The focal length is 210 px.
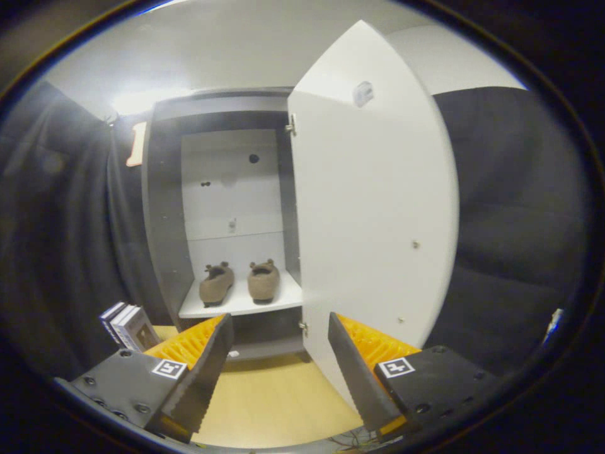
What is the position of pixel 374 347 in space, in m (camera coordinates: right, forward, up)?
(0.041, 0.091, -0.075)

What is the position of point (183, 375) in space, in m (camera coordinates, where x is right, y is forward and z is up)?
(-0.048, 0.053, -0.071)

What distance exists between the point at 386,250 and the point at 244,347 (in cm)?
55.4

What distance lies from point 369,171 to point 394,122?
7.9cm

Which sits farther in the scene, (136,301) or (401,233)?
(136,301)

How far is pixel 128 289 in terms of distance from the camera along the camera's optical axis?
70.9 cm

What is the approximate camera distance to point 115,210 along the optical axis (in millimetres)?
697

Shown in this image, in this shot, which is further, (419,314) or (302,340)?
(302,340)

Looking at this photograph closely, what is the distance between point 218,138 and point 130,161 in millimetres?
577

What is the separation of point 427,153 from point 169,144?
2.027 feet

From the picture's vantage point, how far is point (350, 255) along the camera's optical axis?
29.7 cm

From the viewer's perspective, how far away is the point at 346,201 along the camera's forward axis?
294 millimetres

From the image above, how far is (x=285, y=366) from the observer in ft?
1.791

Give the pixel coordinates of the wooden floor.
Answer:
[270, 397]

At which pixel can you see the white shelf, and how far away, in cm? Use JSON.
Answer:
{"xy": [291, 299], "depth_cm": 50.9}

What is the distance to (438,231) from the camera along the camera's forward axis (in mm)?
156

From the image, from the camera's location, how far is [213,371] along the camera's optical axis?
7.6 cm

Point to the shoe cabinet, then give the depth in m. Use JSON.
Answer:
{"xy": [165, 208], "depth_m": 0.446}

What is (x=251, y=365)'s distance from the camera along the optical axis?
21.39 inches

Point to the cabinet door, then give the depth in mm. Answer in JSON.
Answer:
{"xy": [376, 208], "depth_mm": 235}

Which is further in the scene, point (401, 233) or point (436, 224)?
point (401, 233)
